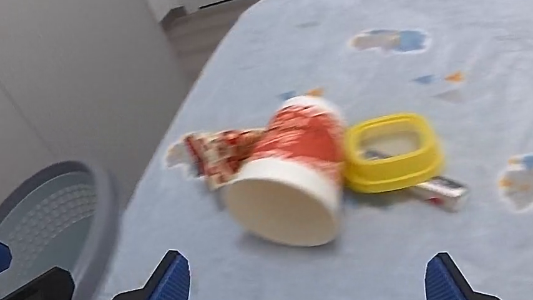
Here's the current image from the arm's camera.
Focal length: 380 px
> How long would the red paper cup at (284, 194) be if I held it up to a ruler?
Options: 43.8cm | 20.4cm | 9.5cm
9.5cm
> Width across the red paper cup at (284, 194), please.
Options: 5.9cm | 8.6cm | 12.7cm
5.9cm
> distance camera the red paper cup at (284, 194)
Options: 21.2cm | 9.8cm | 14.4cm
21.2cm
